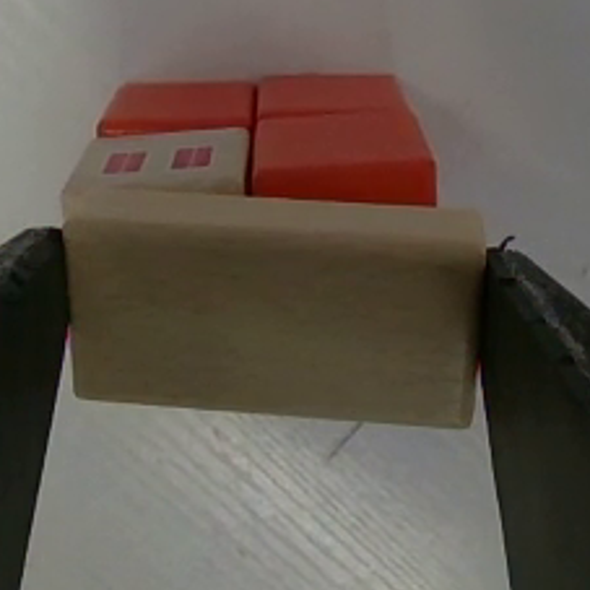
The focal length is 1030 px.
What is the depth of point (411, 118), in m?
0.188
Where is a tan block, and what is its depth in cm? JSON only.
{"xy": [214, 302], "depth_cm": 14.8}
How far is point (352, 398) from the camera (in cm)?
15.1
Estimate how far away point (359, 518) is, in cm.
25.7
